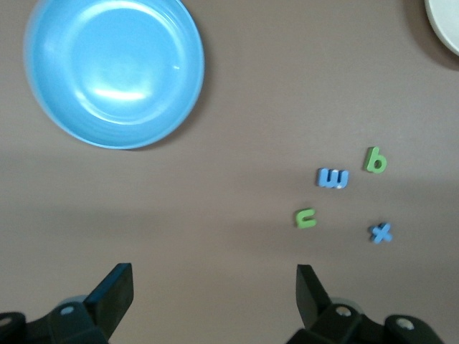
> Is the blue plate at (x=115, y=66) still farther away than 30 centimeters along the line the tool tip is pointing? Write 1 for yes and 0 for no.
0
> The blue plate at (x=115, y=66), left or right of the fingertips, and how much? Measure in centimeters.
left 13.1
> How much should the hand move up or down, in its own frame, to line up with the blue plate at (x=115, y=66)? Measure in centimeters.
up 17.9
